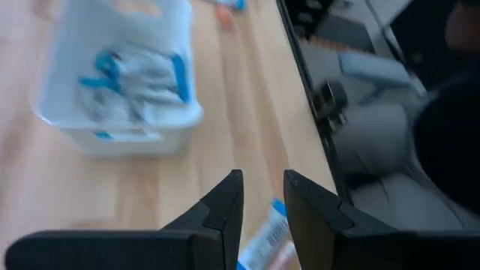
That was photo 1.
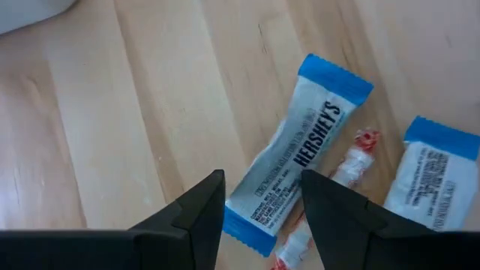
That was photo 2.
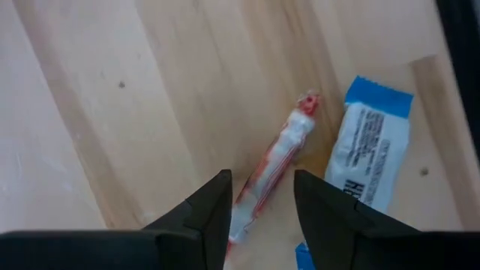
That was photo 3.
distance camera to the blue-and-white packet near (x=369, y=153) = 108 mm.
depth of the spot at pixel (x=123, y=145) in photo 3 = 106 mm.
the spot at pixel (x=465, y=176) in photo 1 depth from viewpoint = 549 mm.
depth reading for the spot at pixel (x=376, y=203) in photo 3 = 109 mm.
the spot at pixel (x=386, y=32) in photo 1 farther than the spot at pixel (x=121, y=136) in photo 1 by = 2090 mm.
